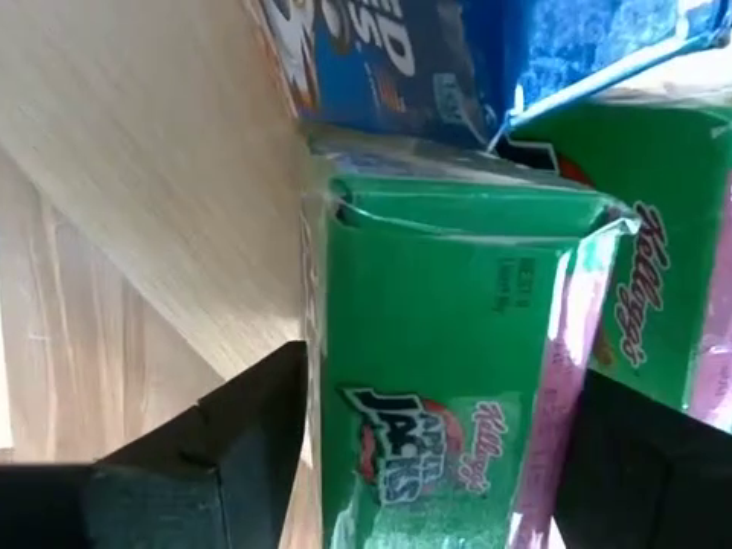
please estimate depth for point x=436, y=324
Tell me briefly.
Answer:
Around 66 millimeters.
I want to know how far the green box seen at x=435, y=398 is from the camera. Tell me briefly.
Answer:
70 millimeters or so.
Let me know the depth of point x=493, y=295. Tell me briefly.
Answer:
65 millimeters.
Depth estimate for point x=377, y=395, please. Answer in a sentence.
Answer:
That's 69 millimeters.
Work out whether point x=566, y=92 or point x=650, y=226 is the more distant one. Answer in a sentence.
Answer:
I'd go with point x=650, y=226.
